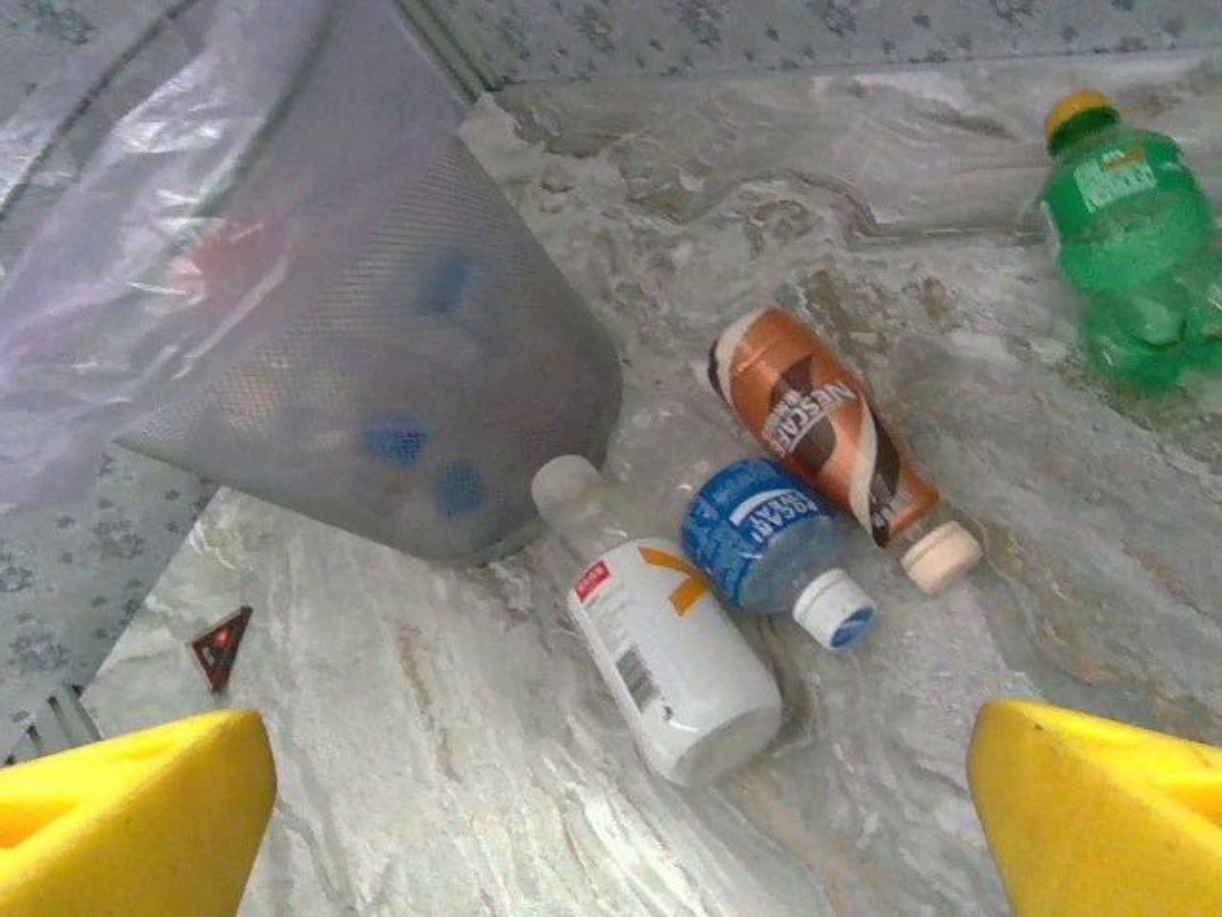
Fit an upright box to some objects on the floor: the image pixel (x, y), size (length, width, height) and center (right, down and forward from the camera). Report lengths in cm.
1. white plastic bottle: [697, 702]; [19.2, 6.2, 6.9]; [1.6, 6.8, 38.3] cm
2. brown Nescafe bottle: [783, 384]; [15.3, 5.4, 6.6]; [11.4, -0.2, 36.3] cm

